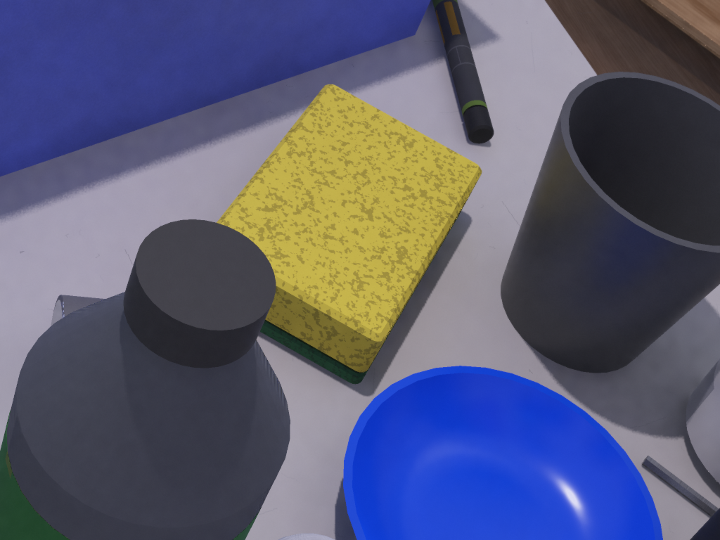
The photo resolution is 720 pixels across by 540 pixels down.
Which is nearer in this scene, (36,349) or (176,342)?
(176,342)

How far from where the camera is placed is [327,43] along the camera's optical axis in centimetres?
60.2

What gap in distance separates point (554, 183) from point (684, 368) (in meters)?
0.111

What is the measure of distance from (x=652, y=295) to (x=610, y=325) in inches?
0.95

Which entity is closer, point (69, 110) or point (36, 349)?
point (36, 349)

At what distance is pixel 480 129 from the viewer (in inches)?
23.84

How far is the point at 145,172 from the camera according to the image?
0.540m

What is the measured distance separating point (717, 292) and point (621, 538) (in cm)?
15.4

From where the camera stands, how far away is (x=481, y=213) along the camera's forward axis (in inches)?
23.05

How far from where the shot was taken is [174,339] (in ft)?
0.968

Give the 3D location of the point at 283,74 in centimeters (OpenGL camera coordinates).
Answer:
(-3.2, 8.1, -59.7)

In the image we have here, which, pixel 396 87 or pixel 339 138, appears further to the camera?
pixel 396 87

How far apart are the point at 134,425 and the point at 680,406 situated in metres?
0.297

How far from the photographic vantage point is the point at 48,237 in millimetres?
505

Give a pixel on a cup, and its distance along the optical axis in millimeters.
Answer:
[598,252], 493 millimeters

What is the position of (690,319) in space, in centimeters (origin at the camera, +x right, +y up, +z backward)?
(13.4, -2.0, -58.4)

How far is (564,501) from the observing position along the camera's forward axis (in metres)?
0.496

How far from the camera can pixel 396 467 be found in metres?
0.481
